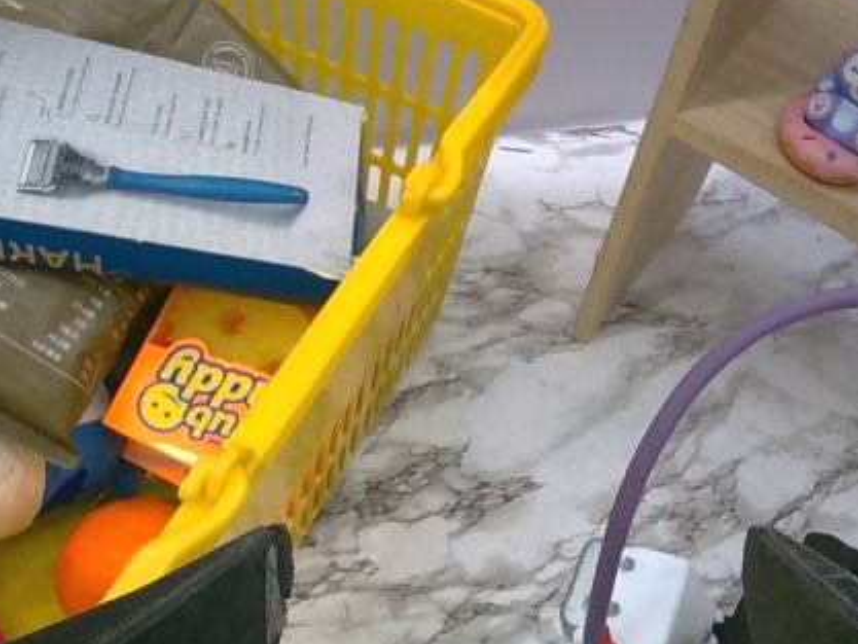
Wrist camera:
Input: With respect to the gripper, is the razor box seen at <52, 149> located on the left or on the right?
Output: left
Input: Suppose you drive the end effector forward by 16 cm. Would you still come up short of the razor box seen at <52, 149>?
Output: yes
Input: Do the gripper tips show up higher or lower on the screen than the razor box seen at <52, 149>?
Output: lower
